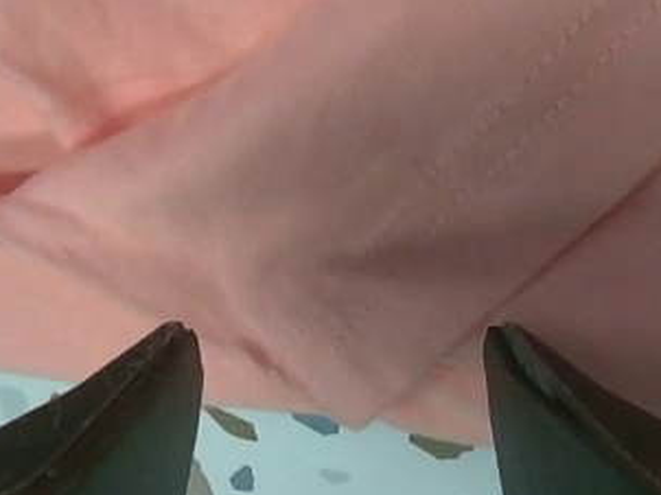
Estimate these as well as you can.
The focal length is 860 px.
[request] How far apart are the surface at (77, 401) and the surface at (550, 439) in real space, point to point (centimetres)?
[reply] About 5.7 cm.
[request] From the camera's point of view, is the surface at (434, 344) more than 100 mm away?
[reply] Yes.
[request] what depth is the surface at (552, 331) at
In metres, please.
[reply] About 0.166 m.
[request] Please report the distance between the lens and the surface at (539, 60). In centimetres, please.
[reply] About 14.4 cm.
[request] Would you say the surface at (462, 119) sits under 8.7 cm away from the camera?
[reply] No.
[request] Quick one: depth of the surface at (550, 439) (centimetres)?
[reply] About 10.4 cm.
